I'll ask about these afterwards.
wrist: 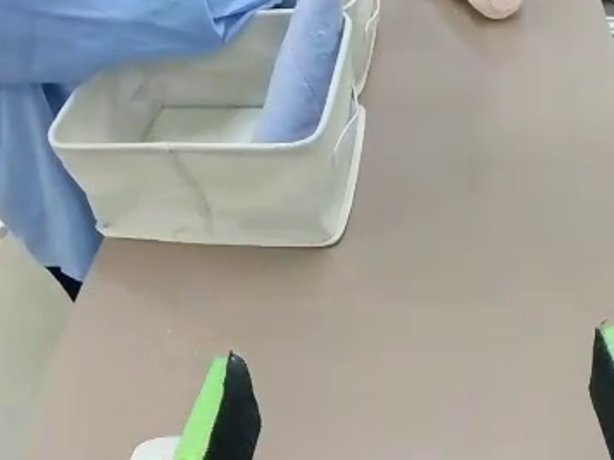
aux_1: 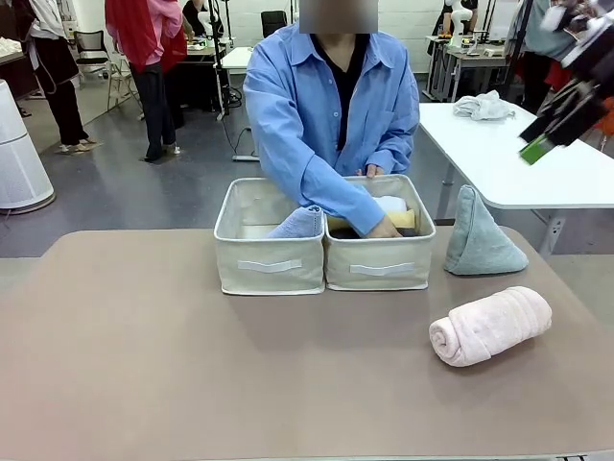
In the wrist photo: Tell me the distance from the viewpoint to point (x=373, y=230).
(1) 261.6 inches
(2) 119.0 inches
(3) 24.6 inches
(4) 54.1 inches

(3)

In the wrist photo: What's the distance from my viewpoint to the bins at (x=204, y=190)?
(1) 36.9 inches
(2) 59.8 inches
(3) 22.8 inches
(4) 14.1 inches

(3)

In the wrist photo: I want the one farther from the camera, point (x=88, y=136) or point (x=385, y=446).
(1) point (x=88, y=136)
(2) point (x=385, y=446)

(1)

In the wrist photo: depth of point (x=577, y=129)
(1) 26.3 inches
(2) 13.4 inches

(1)

